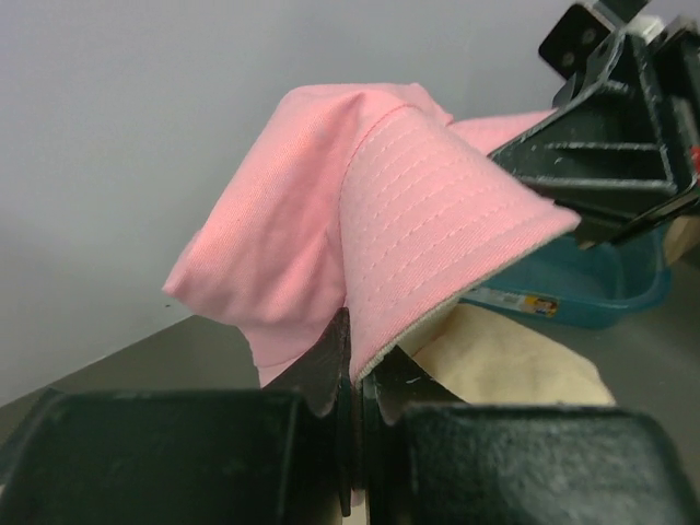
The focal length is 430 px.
Pixel x=319, y=275 lies at roughly 18 cm from the camera.
The range from the camera to pixel x=537, y=104 is 82 cm.
The distance from pixel x=602, y=190 to pixel x=660, y=421 is 43 cm.
By my estimate, pixel x=660, y=421 is 48 cm from the camera.
Between pixel x=49, y=78 and pixel x=37, y=391, the nearer to the camera turns out to be pixel x=49, y=78.
